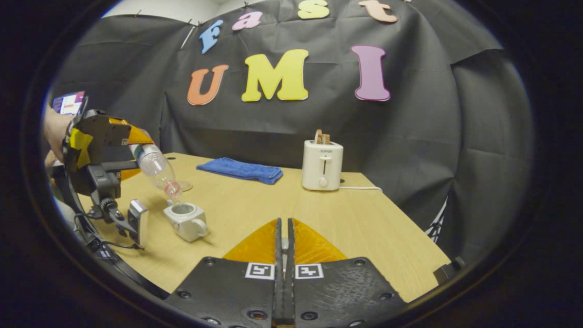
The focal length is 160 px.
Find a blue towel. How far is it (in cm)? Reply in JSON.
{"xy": [225, 166], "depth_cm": 65.1}
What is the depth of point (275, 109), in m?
0.752
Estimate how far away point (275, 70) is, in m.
0.735
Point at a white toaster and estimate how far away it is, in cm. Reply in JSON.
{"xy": [323, 155], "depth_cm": 48.1}
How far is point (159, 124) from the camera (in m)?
0.940
